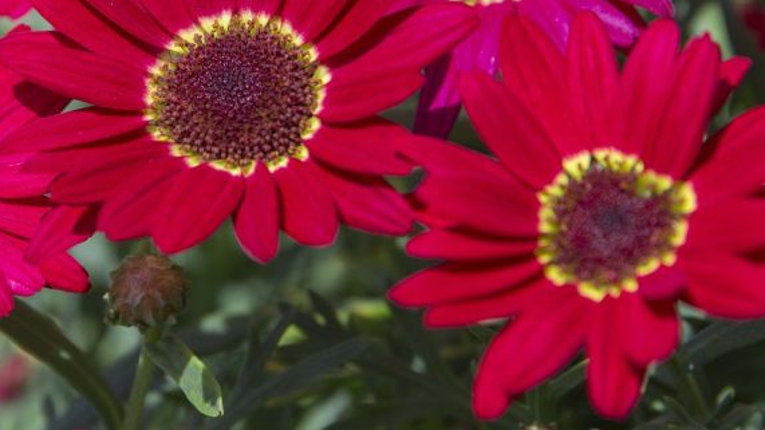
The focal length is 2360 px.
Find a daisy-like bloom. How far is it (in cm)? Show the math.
Pixel: (233, 66)
Edges: (24, 134), (470, 18)
Size in pixels = sqrt((470 - 24)^2 + (134 - 18)^2) = 461 px
Actual size: about 4.9 cm
Depth = focal length * actual size / size in pixels = 2360 * 4.9 / 461 = 25.1 cm
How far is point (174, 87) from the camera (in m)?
0.26
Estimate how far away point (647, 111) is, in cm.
24.0
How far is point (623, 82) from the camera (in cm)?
24.0
